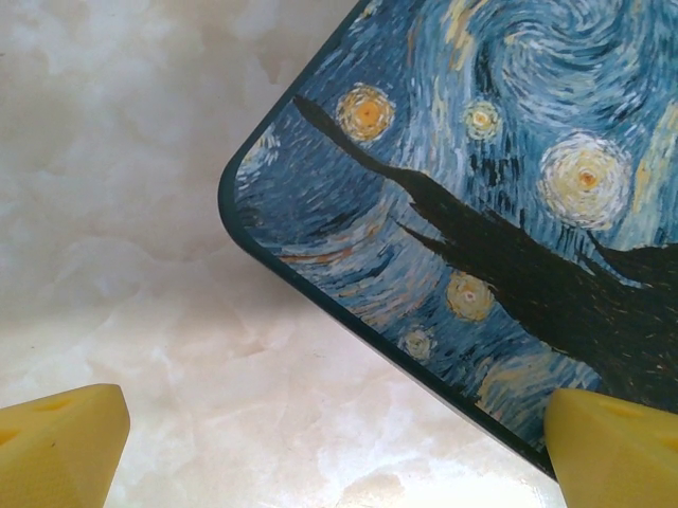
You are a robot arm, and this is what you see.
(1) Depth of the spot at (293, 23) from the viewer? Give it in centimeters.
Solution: It's about 17.0 cm away.
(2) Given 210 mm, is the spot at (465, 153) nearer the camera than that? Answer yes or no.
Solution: Yes.
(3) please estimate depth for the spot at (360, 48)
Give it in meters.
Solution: The depth is 0.096 m.
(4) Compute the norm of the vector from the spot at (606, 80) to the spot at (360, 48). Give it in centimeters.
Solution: Roughly 6.1 cm in a straight line.
